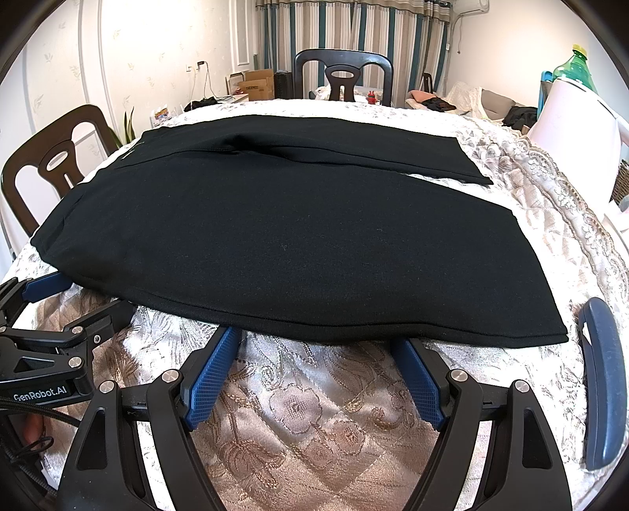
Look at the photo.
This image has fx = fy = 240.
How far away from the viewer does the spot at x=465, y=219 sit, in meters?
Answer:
Approximately 0.174 m.
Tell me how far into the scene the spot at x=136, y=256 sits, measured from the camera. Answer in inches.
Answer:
Approximately 5.6 in.
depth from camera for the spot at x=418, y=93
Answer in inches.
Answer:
Approximately 96.7 in.
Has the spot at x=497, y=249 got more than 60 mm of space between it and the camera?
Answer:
Yes.
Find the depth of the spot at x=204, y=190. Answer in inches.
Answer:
Approximately 7.6 in.
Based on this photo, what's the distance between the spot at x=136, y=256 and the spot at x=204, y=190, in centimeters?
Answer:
Approximately 8.5 cm.
